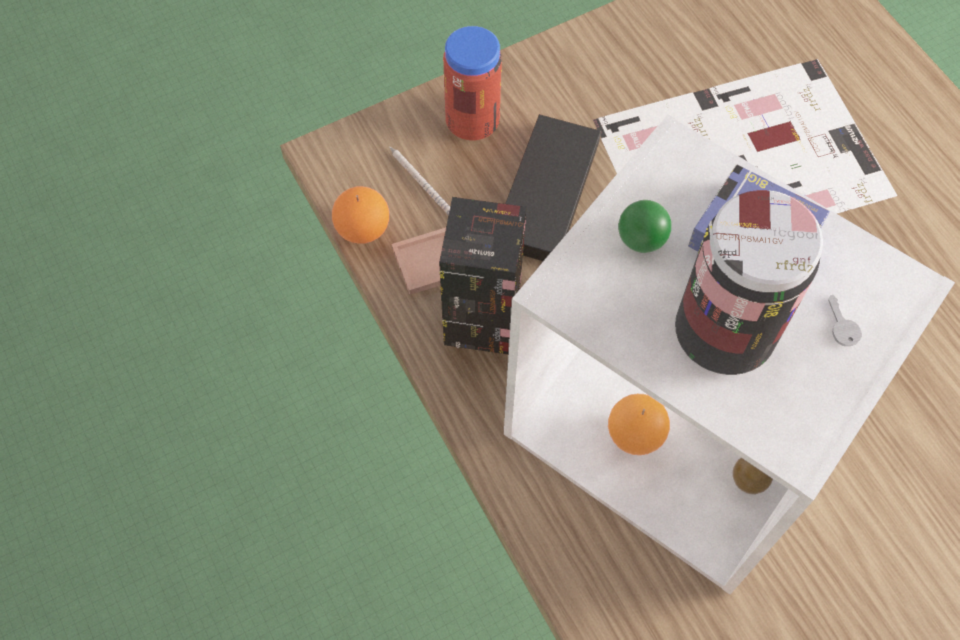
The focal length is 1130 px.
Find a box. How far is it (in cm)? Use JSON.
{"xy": [552, 181], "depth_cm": 128.7}
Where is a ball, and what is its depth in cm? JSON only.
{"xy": [750, 478], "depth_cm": 111.0}
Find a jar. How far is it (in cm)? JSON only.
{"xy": [748, 281], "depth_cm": 74.9}
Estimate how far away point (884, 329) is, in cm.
89.5
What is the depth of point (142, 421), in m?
2.18
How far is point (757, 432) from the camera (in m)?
0.86
